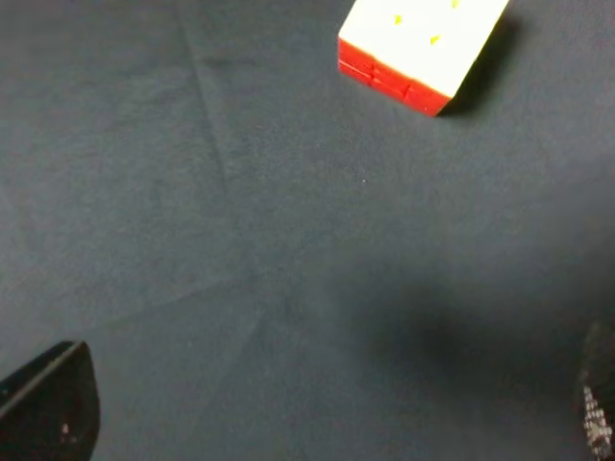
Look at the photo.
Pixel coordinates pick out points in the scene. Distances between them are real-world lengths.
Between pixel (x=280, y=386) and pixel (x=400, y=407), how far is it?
About 59 millimetres

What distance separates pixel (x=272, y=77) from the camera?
About 287 millimetres

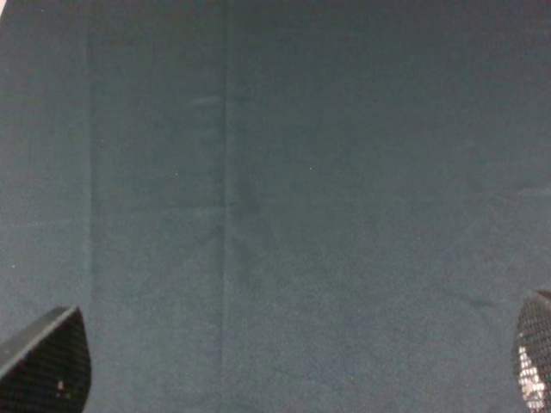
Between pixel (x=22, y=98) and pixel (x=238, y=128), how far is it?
About 177 millimetres

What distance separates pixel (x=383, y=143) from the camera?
About 411 millimetres

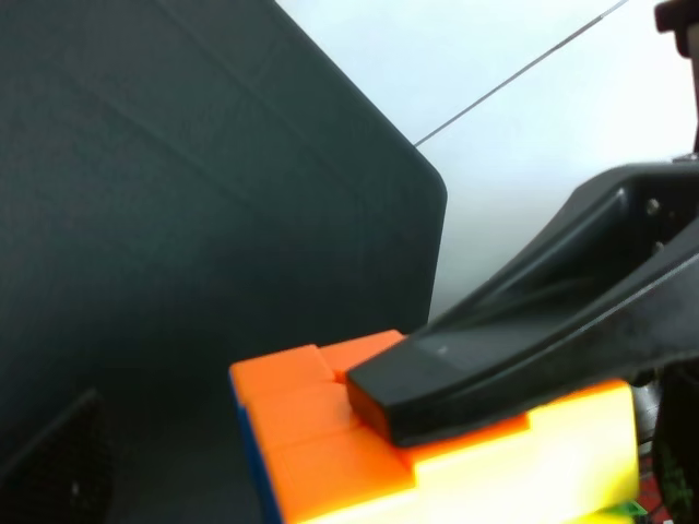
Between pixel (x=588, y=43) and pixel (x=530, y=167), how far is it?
About 99 millimetres

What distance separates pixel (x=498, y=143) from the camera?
About 472 millimetres

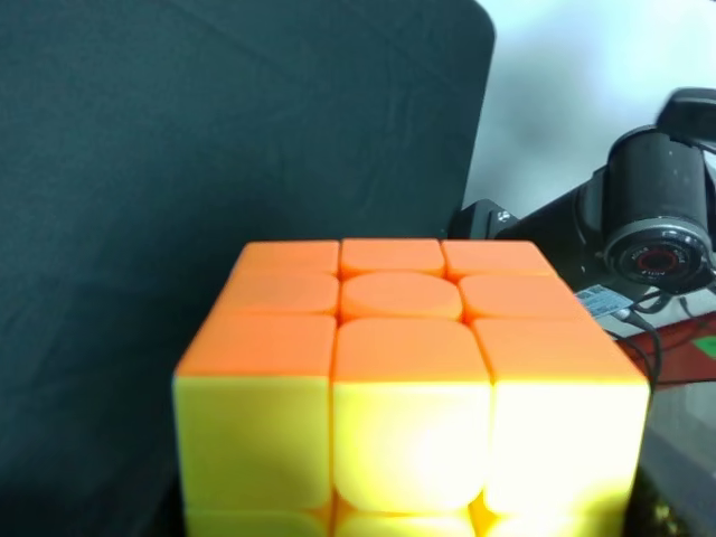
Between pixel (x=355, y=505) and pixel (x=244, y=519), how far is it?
About 14 millimetres

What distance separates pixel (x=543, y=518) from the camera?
About 80 millimetres

